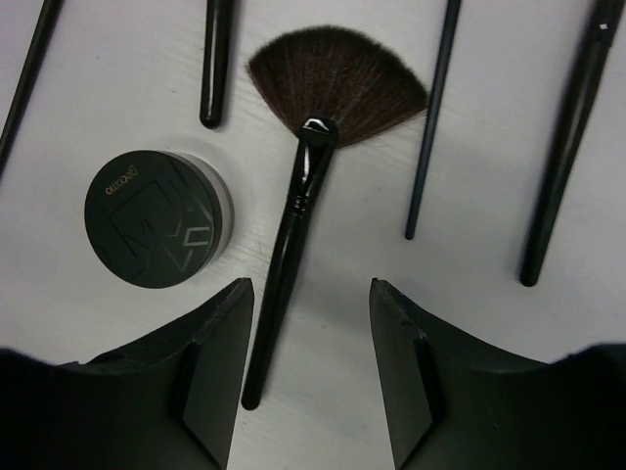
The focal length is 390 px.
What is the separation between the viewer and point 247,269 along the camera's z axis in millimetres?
195

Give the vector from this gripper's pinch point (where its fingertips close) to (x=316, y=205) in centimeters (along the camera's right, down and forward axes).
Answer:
(0.3, -3.4, 3.6)

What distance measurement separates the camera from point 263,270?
19.4cm

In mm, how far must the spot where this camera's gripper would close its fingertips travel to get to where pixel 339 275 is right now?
43

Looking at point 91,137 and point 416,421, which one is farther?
point 91,137

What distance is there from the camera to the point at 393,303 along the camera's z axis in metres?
0.113

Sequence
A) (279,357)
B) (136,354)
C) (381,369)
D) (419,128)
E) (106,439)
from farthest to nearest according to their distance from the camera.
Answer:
(279,357), (419,128), (381,369), (136,354), (106,439)

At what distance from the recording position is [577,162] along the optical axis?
0.168 m

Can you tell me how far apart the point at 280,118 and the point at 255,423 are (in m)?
0.160

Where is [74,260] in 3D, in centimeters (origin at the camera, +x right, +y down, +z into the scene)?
(-12.6, 1.5, 20.6)

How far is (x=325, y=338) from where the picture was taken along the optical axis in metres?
0.196

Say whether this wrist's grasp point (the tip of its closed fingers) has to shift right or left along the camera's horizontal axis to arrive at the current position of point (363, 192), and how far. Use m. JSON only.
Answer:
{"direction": "right", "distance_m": 0.025}

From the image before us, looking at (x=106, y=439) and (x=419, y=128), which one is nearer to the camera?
(x=106, y=439)

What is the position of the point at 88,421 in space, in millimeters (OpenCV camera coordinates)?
(-29, 24, 49)

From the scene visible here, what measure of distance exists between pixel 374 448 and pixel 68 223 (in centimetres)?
20.2

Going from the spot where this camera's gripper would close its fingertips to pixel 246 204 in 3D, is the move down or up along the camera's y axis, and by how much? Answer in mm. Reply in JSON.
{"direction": "up", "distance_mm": 35}

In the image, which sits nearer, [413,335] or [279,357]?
[413,335]

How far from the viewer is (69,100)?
191 mm

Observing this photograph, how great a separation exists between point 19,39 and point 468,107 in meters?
0.218

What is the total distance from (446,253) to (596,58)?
0.324 feet

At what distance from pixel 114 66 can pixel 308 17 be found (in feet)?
0.316

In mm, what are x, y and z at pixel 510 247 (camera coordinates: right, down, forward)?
(93, 6, 178)

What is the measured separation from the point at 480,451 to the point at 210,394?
2.42 inches

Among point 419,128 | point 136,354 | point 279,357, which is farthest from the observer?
point 279,357

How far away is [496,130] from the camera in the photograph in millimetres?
170

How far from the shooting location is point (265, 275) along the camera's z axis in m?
0.194

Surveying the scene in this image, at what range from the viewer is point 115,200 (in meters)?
0.169
